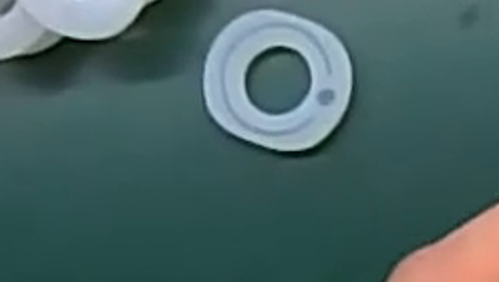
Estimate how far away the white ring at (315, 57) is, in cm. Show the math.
Endpoints: (202, 80), (353, 80)
Real size ≈ 2.8 cm
Apparent size = 353 - 202 = 151 px
Focal length ≈ 1360 px
Distance = focal length * real size / apparent size = 1360 * 2.8 / 151 = 25.2 cm
